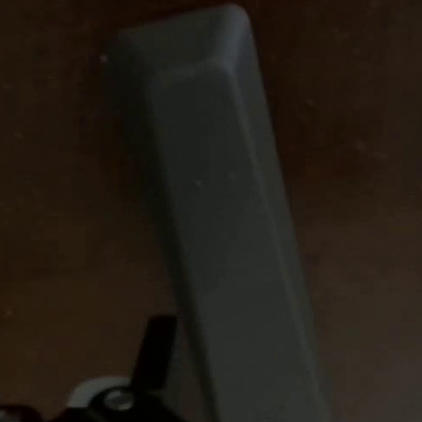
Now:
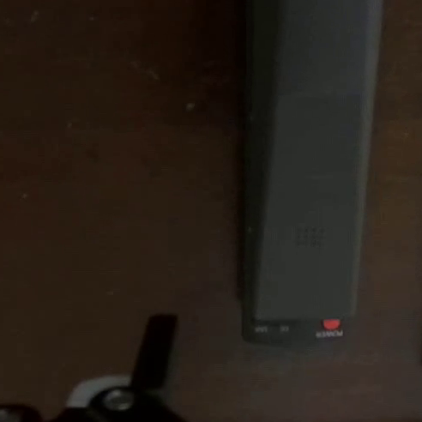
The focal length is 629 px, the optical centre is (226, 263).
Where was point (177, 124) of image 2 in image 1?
[409, 208]
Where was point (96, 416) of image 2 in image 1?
on the gripper
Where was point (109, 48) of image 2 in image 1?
[330, 133]
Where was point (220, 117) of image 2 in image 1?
out of view
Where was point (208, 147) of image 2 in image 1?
out of view
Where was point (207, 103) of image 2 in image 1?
out of view
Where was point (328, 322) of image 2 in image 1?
out of view
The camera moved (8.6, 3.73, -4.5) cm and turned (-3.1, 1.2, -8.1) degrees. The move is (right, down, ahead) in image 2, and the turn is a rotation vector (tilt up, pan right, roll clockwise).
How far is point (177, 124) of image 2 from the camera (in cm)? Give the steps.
Match in image 1: (409, 208)
Lens distortion: small
Corrected for the turn = (409, 208) rotated by (3.1, -1.2, 8.1) degrees = (404, 200)
Disparity in x = 404 - 177 = 227 px
Pixels from centre = 404 - 226 = 178 px
Depth = (focal length × move right - pixels from centre × move ahead) / disparity = (629 × 8.6 - 178 × (-4.5)) / 227 = (5409.4 - (-801)) / 227 = 6210.4 / 227 = 27.4 cm
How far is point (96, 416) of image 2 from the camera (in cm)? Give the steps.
Match in image 1: it moves with the camera, so can't triangulate
Depth by eye ≈ 11.1 cm
